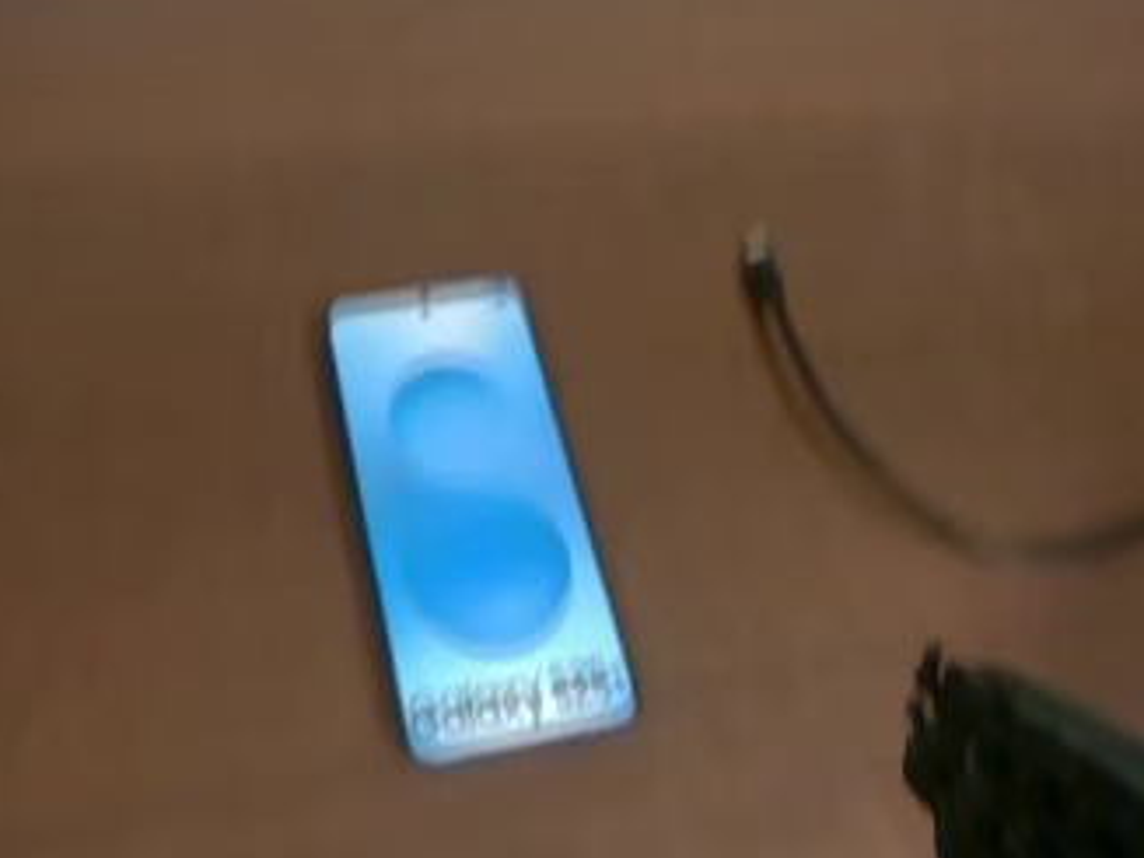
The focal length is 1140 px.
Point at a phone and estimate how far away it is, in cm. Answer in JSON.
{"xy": [512, 677], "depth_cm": 35.0}
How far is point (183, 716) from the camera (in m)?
0.34
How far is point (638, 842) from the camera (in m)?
0.34
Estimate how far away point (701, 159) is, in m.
0.48
